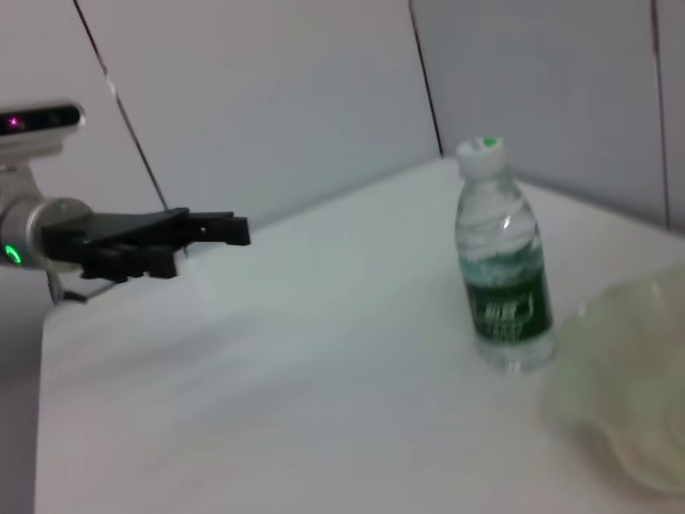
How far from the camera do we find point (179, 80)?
79.7cm

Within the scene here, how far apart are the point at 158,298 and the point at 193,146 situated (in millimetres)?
199

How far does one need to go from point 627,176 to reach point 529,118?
14.8 cm

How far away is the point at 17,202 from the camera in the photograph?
18.63 inches

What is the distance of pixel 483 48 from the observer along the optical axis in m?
0.781

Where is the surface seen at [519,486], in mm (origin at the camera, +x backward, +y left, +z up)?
(-399, -104, -140)

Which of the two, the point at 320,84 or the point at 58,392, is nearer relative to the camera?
the point at 58,392

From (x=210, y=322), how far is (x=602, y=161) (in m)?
0.448

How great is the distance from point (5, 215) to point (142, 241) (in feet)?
0.347

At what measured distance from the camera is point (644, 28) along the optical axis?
561 mm

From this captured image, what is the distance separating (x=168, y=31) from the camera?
77.3cm

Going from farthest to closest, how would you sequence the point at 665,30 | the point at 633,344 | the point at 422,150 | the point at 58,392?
the point at 422,150
the point at 58,392
the point at 665,30
the point at 633,344

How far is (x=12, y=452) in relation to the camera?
868mm

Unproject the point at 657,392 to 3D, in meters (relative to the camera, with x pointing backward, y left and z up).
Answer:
(-0.431, -0.203, -0.088)

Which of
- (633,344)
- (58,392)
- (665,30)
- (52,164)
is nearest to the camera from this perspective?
(633,344)

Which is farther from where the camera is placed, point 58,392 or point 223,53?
point 223,53

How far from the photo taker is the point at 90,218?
18.67 inches

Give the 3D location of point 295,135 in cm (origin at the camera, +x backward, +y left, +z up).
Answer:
(-87.9, 7.3, 16.7)

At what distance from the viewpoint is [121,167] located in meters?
0.803

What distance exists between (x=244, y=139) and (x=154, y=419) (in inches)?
16.31

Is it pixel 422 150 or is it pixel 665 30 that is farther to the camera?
pixel 422 150

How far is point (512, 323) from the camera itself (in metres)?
0.467

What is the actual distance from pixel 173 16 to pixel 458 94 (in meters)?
0.374
